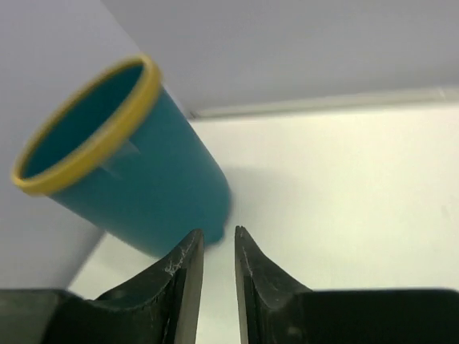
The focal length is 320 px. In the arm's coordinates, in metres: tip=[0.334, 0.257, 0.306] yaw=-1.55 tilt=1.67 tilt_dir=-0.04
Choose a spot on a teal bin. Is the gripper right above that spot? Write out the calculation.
Teal bin: pixel (118, 155)
Spot straight below the gripper: below the image
Error right in the image ≈ -0.155 m
Error up in the image ≈ 0.201 m
Image right, in the arm's axes = (cos(yaw), sin(yaw)) = (cos(-1.55), sin(-1.55)) = (0.021, -1.000)
Image up, in the arm's axes = (-sin(yaw), cos(yaw)) = (1.000, 0.021)
Move = error right · image right + error up · image up = -0.155 · (0.021, -1.000) + 0.201 · (1.000, 0.021) = (0.198, 0.159) m
Target = tip + move = (0.334, 0.257) + (0.198, 0.159) = (0.532, 0.416) m
Distance to move = √(0.198² + 0.159²) = 0.254 m
Lined up (within 0.02 m)? 0.254 ≥ 0.02, so no
